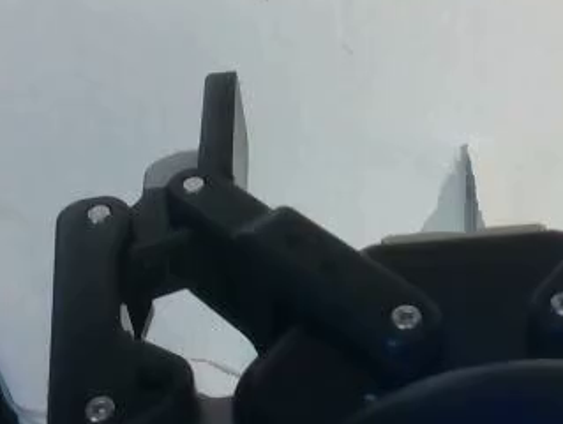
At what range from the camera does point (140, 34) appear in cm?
64.4

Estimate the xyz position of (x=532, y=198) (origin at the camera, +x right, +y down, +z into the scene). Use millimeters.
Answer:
(171, -9, 732)

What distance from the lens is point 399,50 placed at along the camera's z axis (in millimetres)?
646

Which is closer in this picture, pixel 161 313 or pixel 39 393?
pixel 161 313

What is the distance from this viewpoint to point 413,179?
72.2 cm

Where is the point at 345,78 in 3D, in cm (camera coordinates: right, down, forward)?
(3.9, -8.2, 66.3)

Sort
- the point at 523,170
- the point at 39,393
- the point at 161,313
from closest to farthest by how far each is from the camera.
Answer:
the point at 523,170
the point at 161,313
the point at 39,393

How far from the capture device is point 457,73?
65.7cm

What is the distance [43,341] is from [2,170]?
19.0cm

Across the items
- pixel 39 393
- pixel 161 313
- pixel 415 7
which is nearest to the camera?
pixel 415 7

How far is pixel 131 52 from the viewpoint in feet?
2.146

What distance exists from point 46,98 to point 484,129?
27.9cm

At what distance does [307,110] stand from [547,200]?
0.182m

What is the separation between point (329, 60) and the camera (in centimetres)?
65.3

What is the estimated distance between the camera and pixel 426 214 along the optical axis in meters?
0.746

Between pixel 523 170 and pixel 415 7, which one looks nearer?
pixel 415 7

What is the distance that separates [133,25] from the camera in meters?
0.640

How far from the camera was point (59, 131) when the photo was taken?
0.701 metres

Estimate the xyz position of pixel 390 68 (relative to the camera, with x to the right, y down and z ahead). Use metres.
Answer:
(0.067, -0.088, 0.656)

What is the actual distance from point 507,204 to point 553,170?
4.0 centimetres

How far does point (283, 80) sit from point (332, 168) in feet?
0.267

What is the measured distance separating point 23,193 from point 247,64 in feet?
0.639

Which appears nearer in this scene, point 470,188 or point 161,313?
point 470,188
